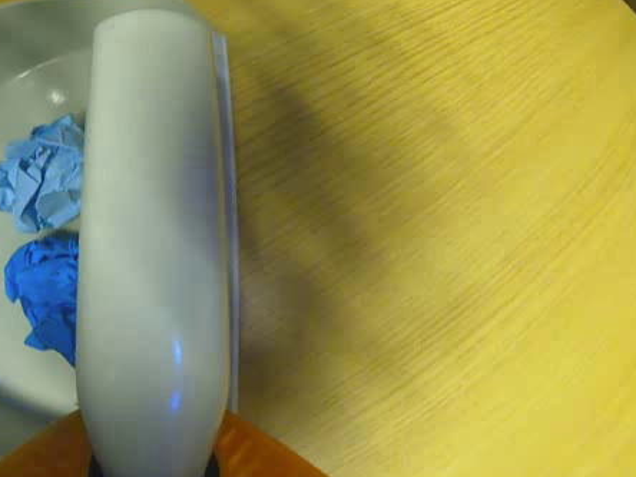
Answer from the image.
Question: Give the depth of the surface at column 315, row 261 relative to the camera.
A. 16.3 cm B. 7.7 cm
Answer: A.

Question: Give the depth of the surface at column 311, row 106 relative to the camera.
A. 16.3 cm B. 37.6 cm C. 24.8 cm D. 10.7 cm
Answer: A.

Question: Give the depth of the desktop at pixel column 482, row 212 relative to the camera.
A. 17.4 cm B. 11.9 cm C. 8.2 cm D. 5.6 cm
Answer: A.

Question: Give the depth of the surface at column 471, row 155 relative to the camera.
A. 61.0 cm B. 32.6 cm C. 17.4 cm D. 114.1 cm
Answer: C.

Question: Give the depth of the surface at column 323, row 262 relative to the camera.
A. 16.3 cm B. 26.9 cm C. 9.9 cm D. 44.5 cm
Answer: A.

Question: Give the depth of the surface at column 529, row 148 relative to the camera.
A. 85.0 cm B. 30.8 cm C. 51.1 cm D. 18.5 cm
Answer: D.

